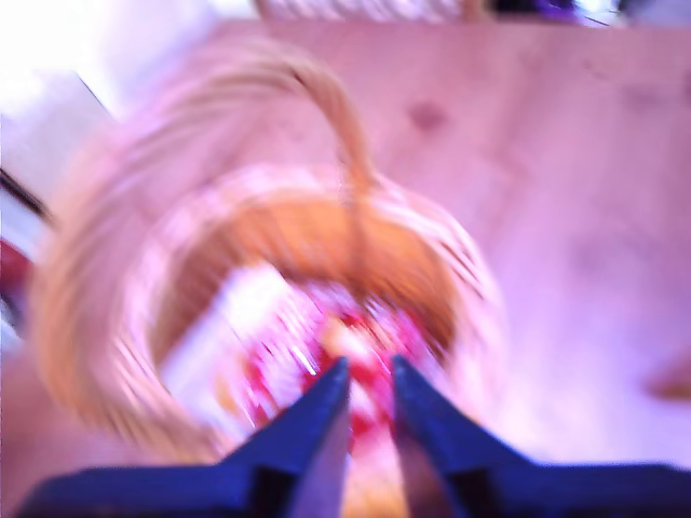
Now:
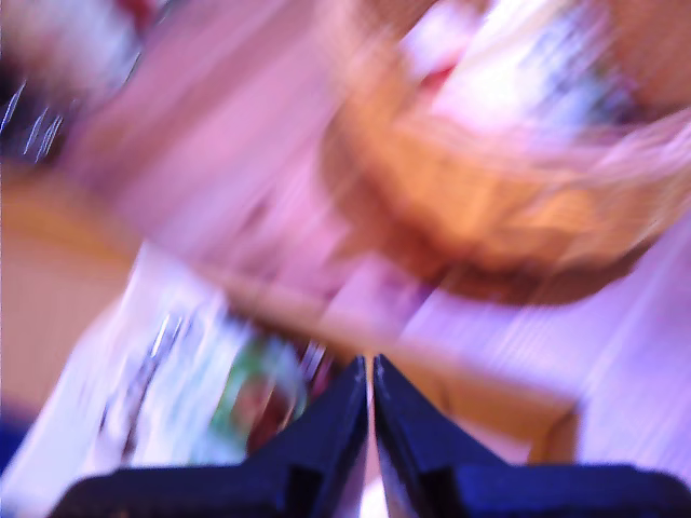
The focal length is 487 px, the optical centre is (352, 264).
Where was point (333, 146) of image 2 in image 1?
hidden
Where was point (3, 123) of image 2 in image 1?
out of view
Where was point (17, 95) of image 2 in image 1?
out of view
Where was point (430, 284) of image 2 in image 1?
out of view
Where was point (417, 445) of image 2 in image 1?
on the gripper
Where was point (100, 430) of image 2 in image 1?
out of view
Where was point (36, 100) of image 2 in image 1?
out of view
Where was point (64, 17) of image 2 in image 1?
out of view
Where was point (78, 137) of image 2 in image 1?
out of view
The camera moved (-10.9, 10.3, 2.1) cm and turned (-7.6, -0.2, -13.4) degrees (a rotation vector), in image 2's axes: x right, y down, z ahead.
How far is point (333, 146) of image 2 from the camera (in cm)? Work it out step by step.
Same point in image 1: hidden, so can't triangulate
Estimated depth ≈ 36.8 cm
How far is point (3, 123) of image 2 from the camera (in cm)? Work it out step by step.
Same point in image 1: out of view, so can't triangulate
Estimated depth ≈ 38.4 cm
